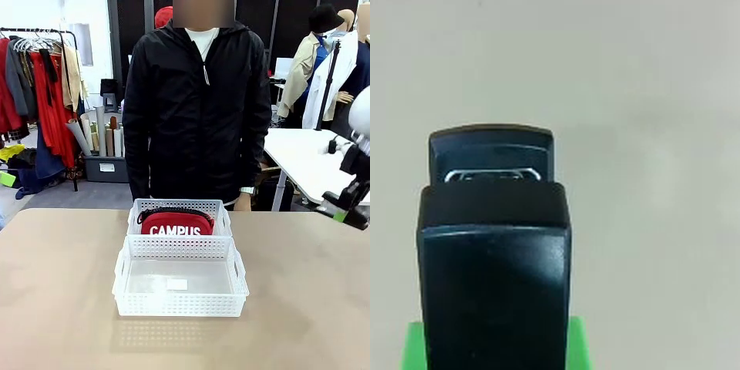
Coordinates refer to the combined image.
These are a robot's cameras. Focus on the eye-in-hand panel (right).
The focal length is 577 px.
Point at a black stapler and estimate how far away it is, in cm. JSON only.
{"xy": [493, 278], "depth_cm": 10.6}
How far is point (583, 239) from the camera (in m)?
0.31
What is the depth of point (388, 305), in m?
0.33
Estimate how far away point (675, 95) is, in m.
0.29
